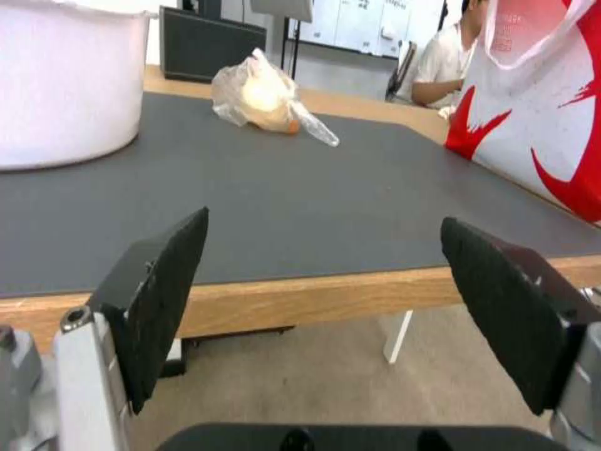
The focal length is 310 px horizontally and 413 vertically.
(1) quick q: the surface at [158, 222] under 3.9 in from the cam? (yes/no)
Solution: no
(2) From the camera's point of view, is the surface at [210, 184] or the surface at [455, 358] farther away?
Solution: the surface at [455, 358]
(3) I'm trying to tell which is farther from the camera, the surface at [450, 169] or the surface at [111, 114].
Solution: the surface at [450, 169]
